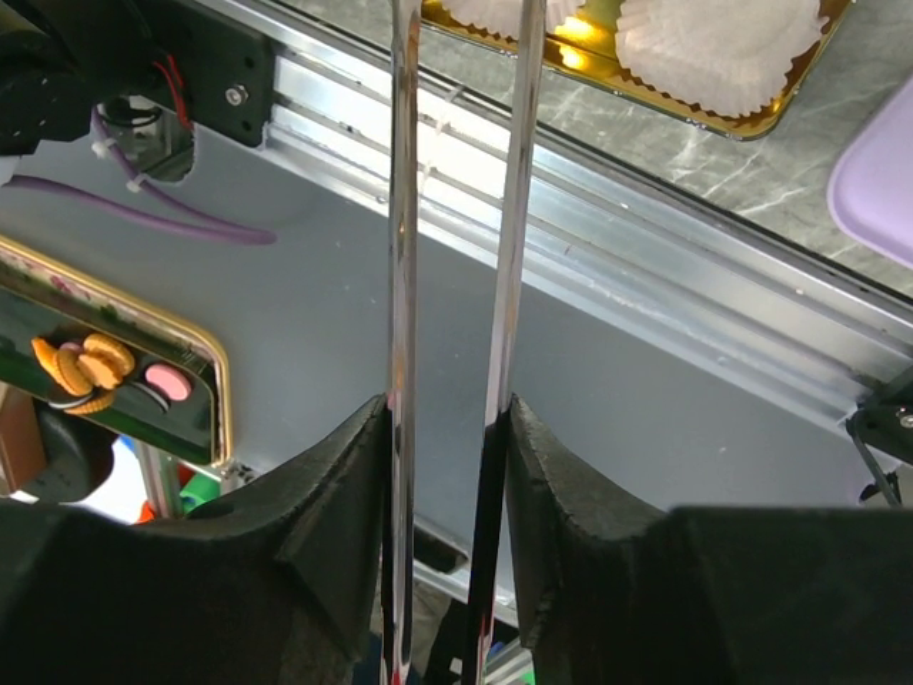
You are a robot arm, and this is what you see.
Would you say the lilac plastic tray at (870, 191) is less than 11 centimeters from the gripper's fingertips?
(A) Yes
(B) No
(B) No
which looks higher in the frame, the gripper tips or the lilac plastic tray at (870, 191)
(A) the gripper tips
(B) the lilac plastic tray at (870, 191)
(B) the lilac plastic tray at (870, 191)
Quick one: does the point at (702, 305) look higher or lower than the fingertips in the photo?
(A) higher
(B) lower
(A) higher
